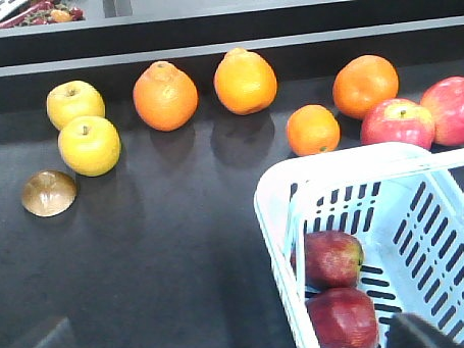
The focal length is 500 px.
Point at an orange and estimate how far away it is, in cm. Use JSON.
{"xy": [165, 94], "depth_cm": 71.6}
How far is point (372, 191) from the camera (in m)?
0.576
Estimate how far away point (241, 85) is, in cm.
72.8
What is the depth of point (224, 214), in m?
0.670
